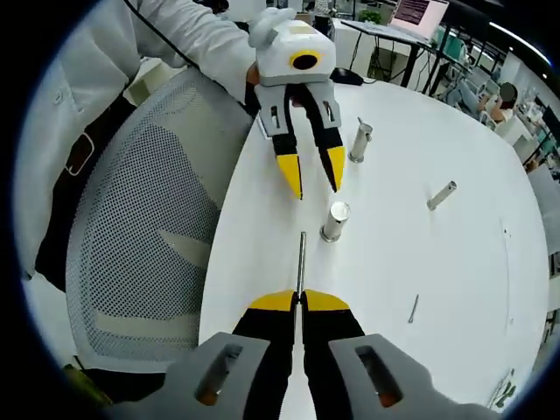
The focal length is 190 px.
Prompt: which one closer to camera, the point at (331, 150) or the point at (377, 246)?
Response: point at (331, 150)

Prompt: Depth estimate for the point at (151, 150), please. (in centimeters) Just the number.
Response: 17.8

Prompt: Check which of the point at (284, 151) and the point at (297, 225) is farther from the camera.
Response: point at (297, 225)

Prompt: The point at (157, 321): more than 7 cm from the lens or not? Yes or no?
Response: Yes

